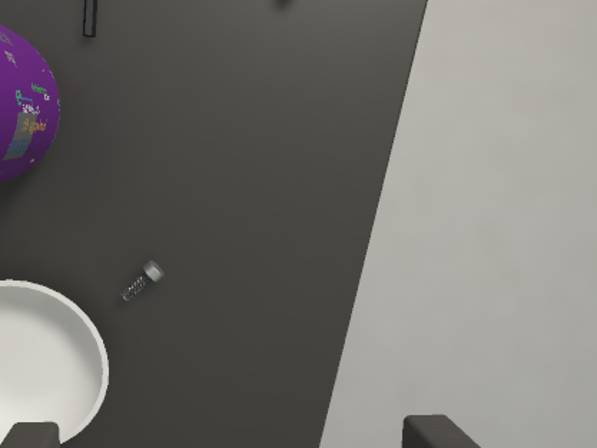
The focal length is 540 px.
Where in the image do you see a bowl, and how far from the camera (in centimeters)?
(13, 361), 26.7 centimeters

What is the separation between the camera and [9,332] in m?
0.264

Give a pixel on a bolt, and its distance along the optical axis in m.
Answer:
[143,279], 0.271 m

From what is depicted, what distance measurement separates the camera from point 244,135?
0.278 metres

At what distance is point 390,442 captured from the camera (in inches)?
51.22

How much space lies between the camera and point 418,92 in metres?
1.166

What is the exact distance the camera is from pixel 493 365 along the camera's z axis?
4.320 feet

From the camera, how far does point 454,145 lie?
3.945 feet

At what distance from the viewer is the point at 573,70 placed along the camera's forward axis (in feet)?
4.027
